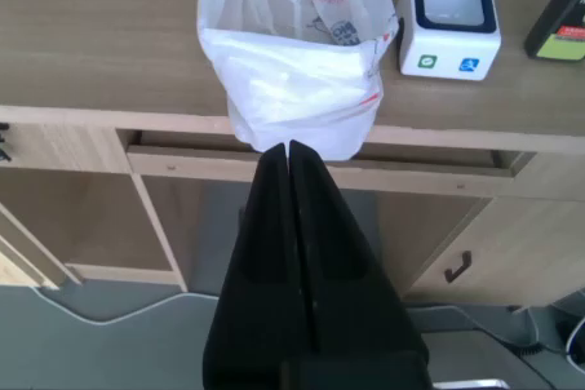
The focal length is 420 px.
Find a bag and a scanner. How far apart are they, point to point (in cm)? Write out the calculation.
Bag: pixel (292, 52), depth ≈ 34.6 cm
Scanner: pixel (452, 23), depth ≈ 43.2 cm
Offset in the image plane ≈ 18.5 cm
Depth offset = 43.2 − 34.6 = 8.6 cm
Distance = √(offset in the image plane² + depth offset²) = √(18.5² + 8.6²) = 20.4 cm
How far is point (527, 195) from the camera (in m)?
0.540
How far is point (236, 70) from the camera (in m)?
0.370
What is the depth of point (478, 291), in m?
0.852
